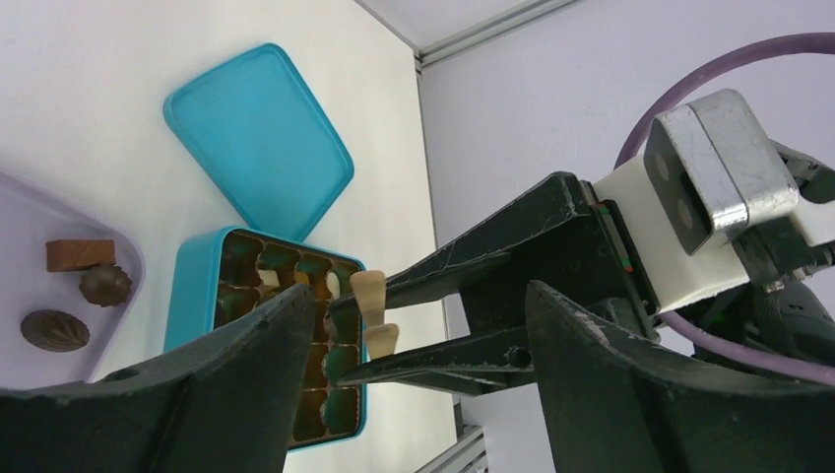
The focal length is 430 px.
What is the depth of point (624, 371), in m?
0.075
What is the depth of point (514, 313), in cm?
20.3
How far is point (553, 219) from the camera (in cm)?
16.8
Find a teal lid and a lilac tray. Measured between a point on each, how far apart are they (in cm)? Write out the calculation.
Teal lid: pixel (247, 120), depth ≈ 43.9 cm
Lilac tray: pixel (38, 219), depth ≈ 28.0 cm
Gap across the image ≈ 13.1 cm
Depth gap = 43.9 - 28.0 = 15.9 cm
Distance = √(gap across the image² + depth gap²) = √(13.1² + 15.9²) = 20.6 cm
